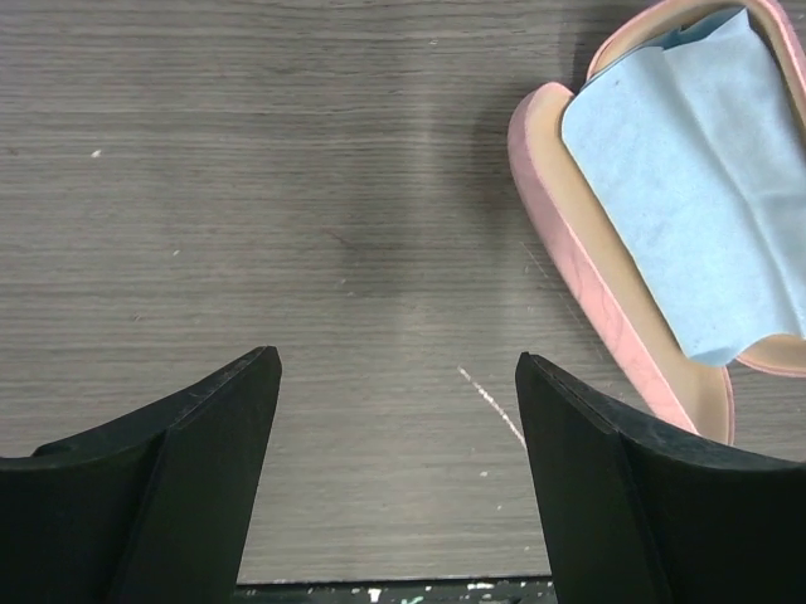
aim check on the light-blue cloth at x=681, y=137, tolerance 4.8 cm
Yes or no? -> no
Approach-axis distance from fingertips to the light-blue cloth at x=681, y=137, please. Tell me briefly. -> That'd be 8.2 cm.
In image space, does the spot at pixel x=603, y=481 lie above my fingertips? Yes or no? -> No.
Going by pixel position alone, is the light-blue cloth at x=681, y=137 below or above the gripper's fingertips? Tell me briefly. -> The light-blue cloth at x=681, y=137 appears above the gripper's fingertips in the picture.
